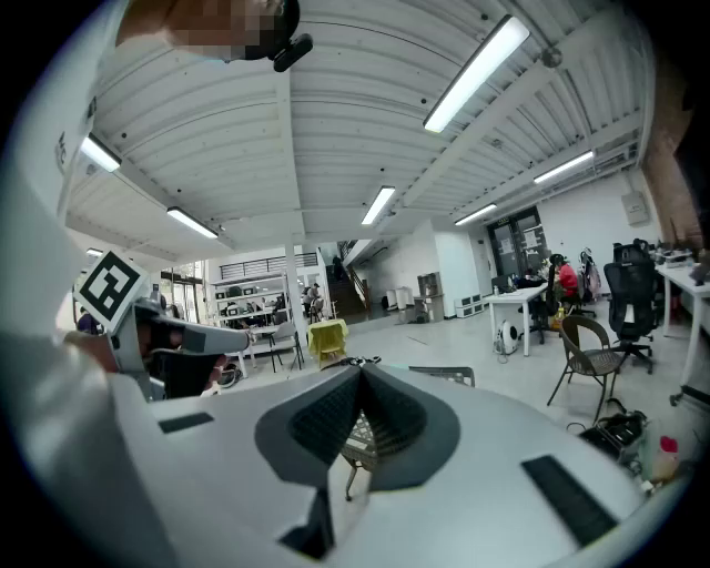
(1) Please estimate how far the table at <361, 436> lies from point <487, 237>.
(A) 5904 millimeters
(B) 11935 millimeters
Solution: A
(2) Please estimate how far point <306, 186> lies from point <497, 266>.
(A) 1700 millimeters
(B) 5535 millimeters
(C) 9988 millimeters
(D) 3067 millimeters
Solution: B
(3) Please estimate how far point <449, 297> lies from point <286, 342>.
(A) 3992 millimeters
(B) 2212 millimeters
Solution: A
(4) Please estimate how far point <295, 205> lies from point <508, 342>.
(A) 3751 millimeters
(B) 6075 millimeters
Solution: A
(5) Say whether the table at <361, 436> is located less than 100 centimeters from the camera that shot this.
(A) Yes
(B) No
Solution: A
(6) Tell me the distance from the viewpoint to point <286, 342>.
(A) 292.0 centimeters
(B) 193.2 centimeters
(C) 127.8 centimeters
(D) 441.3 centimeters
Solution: A
